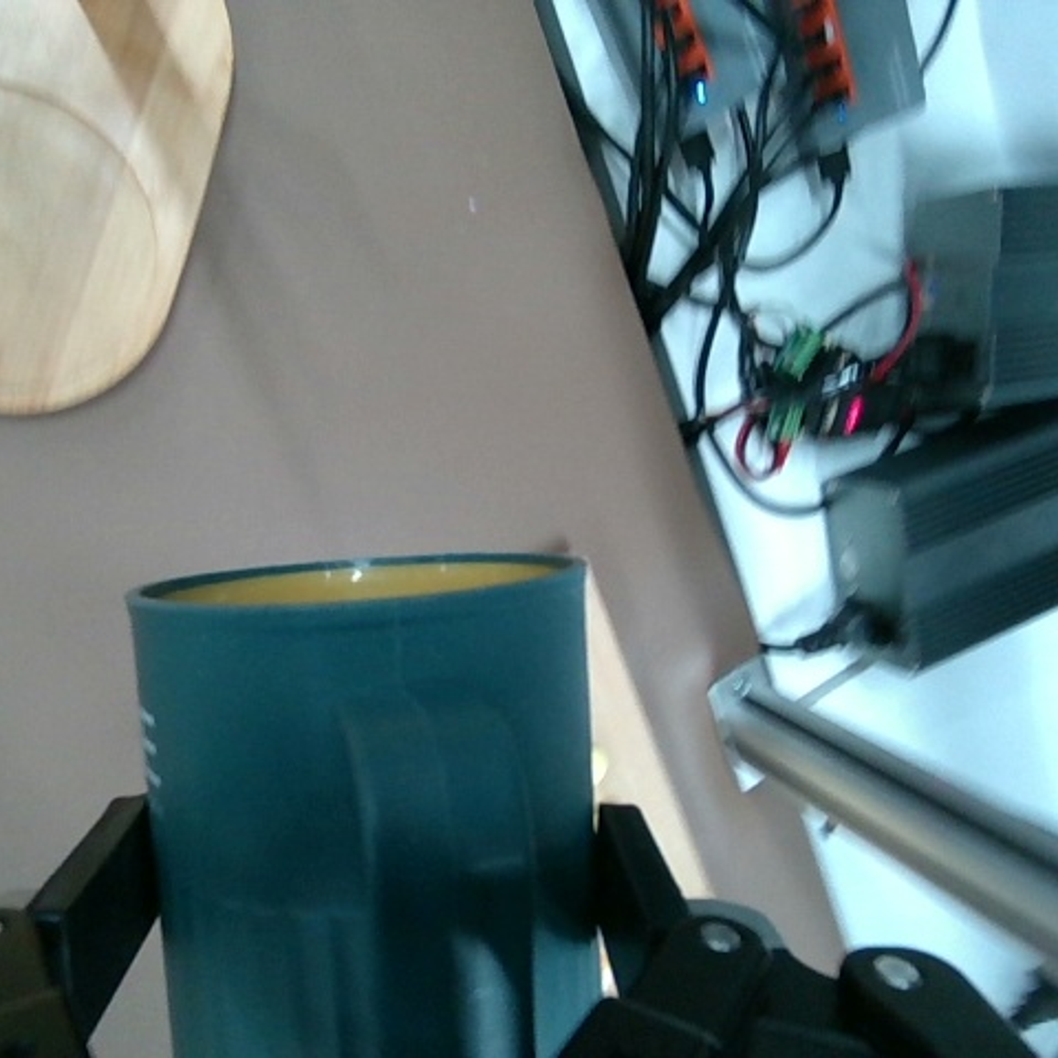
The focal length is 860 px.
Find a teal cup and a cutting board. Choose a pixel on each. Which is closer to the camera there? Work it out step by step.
Teal cup: at (366, 728), depth ≈ 10.9 cm
Cutting board: at (14, 153), depth ≈ 33.8 cm
Compare the depths: 10.9 < 33.8
Answer: teal cup
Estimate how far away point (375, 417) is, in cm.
41.6
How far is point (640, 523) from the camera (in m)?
0.47
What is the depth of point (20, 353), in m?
0.35
